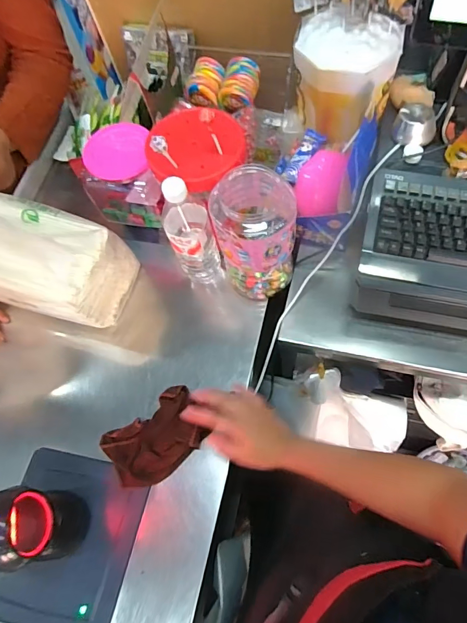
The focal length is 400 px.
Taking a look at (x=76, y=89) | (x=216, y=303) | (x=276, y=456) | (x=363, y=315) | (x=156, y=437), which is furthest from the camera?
(x=76, y=89)

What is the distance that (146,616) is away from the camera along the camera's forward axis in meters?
0.539

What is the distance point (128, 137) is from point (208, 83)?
171mm

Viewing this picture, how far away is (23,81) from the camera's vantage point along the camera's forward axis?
2.682 feet

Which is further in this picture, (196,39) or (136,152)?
(196,39)

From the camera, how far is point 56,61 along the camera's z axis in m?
0.855

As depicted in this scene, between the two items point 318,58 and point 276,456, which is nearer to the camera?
point 276,456

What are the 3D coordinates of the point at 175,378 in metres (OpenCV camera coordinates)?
(-0.096, 0.120, 0.700)

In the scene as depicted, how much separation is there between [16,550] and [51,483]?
0.167 meters

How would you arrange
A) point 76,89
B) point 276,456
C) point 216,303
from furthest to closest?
point 76,89 > point 216,303 > point 276,456

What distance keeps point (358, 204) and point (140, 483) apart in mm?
563

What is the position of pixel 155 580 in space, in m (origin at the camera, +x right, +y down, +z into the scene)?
(-0.106, 0.381, 0.558)

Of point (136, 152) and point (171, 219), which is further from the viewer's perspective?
point (136, 152)

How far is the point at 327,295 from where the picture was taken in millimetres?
700

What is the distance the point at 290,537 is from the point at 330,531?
0.225 feet

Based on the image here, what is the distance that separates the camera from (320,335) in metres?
0.700

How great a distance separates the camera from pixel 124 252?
28.59 inches

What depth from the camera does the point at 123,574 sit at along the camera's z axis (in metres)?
0.566

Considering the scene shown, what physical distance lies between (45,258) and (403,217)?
51.7 cm

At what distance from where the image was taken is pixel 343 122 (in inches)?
27.01

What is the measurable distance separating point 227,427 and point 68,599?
0.324m

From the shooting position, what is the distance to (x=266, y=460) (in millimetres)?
530

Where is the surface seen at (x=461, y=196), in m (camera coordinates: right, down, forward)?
(0.351, -0.174, 0.592)
